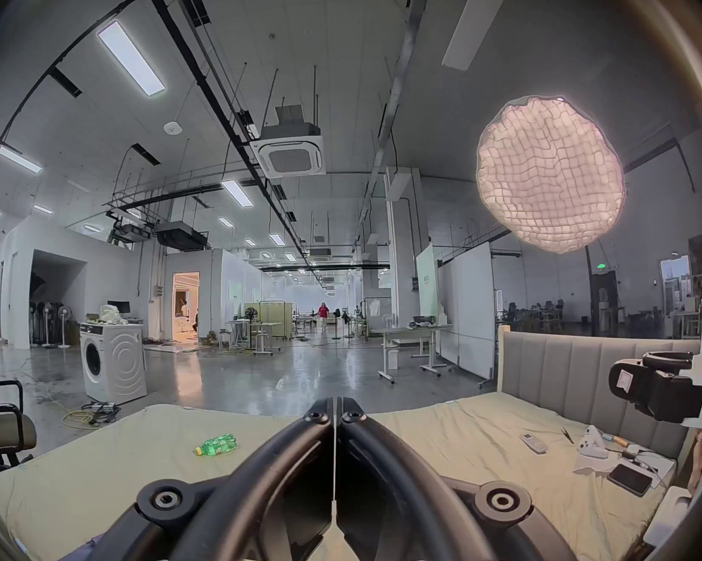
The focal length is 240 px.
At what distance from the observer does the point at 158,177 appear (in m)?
5.20

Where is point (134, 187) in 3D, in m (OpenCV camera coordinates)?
(-6.650, -3.040, 5.197)

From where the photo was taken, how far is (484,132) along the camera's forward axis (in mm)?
998

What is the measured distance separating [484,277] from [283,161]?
10.803 ft

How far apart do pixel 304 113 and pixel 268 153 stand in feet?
7.23

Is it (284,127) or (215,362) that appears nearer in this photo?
(284,127)

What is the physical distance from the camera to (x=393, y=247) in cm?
654.9

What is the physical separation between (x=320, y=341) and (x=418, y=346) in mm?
2732

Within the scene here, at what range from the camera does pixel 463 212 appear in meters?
7.40

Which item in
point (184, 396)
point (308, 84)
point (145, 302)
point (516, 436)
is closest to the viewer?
point (516, 436)

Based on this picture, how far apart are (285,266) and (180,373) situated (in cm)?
470.8

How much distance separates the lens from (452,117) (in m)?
4.32

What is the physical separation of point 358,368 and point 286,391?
154.6 centimetres

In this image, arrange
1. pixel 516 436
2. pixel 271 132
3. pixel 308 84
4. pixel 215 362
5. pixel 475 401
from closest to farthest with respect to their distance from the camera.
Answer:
1. pixel 516 436
2. pixel 475 401
3. pixel 271 132
4. pixel 308 84
5. pixel 215 362

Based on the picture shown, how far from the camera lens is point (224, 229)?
7291mm

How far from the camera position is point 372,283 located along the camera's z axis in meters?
7.46

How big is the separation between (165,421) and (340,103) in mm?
5540

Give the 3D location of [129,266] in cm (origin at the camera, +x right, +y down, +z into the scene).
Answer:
(-665.8, -52.3, 529.8)

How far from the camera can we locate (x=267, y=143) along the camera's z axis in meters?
2.90

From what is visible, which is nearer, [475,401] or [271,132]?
[475,401]

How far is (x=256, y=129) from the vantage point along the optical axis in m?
4.61

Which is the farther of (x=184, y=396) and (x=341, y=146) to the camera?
(x=341, y=146)

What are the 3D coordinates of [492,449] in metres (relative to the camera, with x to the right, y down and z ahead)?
(0.511, 0.579, 0.620)
